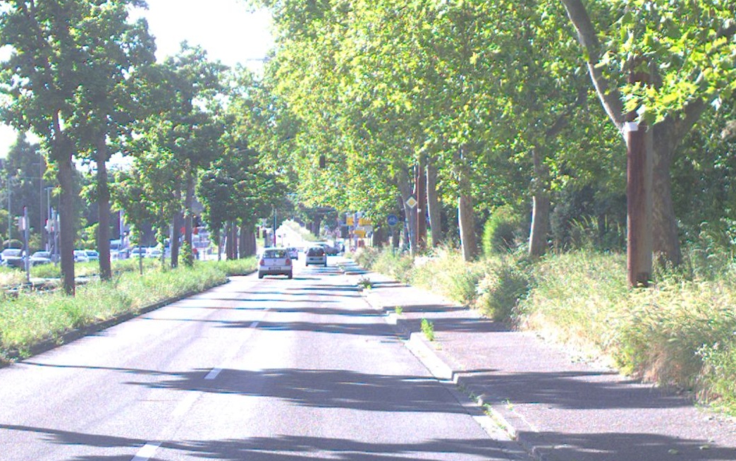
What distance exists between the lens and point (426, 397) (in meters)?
23.1

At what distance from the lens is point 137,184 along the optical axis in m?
63.7

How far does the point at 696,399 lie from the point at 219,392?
508cm

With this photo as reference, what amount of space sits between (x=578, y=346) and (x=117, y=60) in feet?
78.5

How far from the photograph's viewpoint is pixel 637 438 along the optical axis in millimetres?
17312

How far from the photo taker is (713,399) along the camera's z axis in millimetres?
20692

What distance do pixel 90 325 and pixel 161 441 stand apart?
68.4 feet

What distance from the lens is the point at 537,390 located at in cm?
2285

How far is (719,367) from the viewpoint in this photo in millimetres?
22040

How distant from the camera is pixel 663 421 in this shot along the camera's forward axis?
18455mm

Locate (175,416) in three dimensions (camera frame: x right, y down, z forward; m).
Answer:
(-1.63, 1.57, 20.48)

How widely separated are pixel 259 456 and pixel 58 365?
1274 cm

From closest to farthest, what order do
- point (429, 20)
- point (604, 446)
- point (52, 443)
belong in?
point (604, 446)
point (52, 443)
point (429, 20)

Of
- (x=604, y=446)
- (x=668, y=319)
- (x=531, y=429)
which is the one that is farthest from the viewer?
(x=668, y=319)

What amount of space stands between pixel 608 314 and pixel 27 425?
1320 centimetres

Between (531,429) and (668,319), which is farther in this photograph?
(668,319)

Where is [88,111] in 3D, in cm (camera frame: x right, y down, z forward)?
(-616, -261, 5322)

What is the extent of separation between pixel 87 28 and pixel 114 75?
89.2 inches

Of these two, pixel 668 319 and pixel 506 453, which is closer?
pixel 506 453

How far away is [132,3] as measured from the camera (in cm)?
5409

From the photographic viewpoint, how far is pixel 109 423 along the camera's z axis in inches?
770

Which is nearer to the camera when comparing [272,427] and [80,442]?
[80,442]

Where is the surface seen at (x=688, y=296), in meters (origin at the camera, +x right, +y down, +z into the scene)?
(3.62, 0.75, 27.35)
